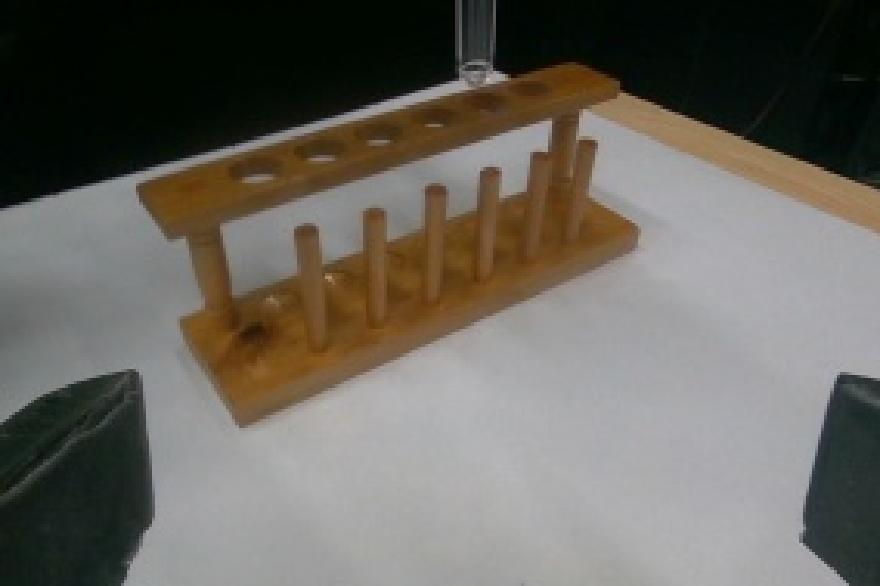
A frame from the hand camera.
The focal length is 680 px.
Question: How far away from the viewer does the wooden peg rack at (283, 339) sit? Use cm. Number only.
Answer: 30.5

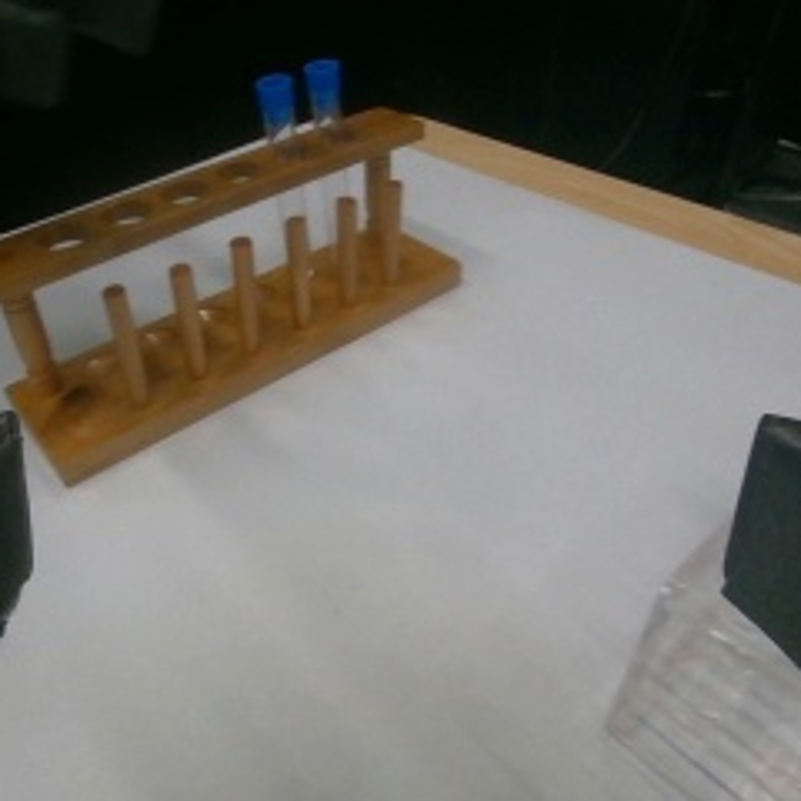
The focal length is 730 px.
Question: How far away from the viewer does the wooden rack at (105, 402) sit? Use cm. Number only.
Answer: 33.1

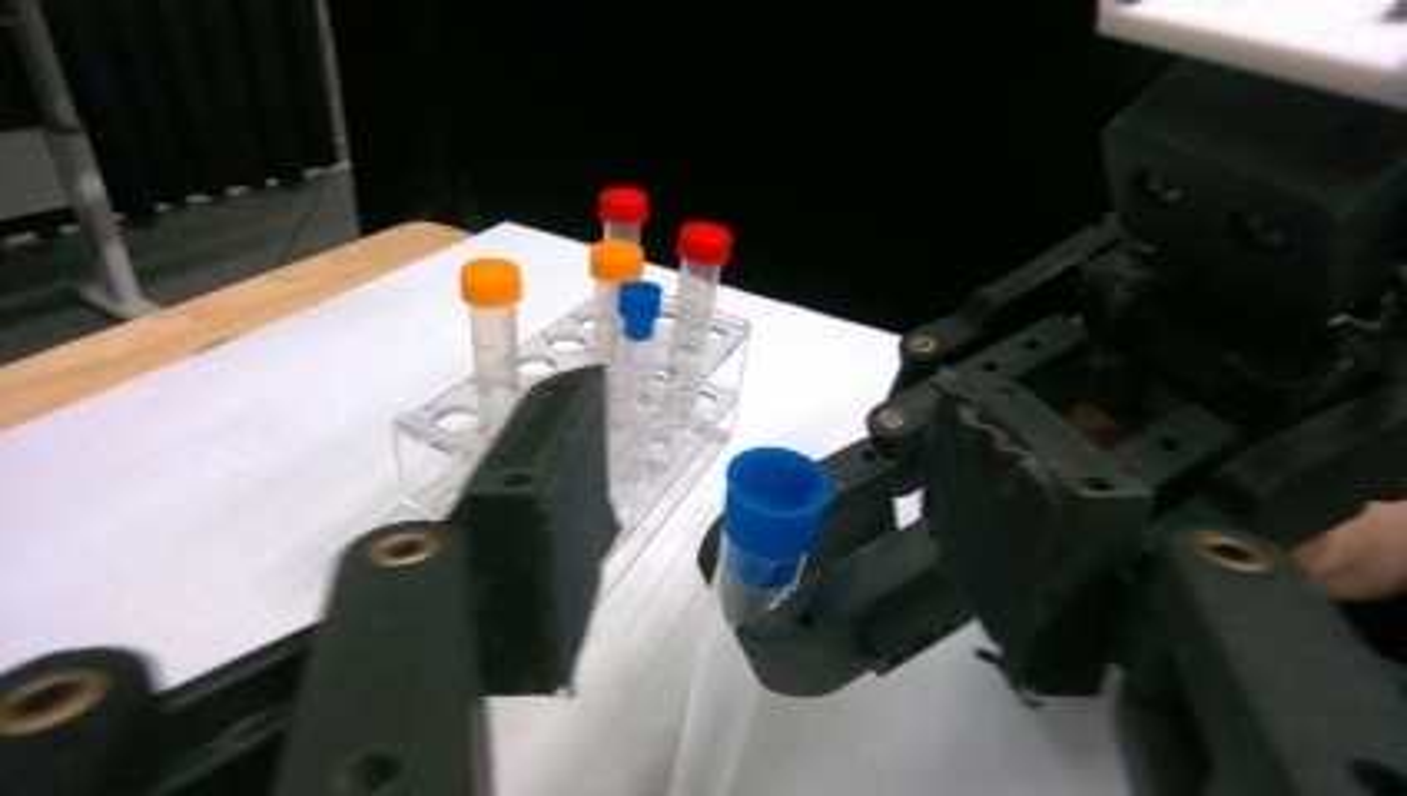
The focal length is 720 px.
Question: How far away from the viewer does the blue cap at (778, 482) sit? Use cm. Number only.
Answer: 11.7

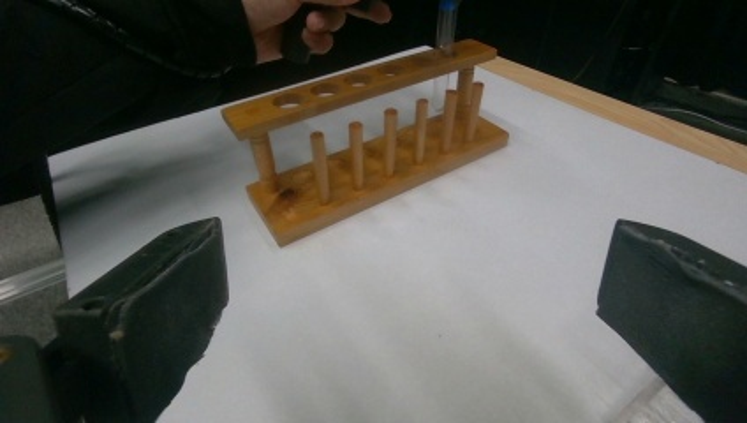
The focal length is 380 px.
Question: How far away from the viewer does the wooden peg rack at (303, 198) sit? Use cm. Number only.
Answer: 30.4

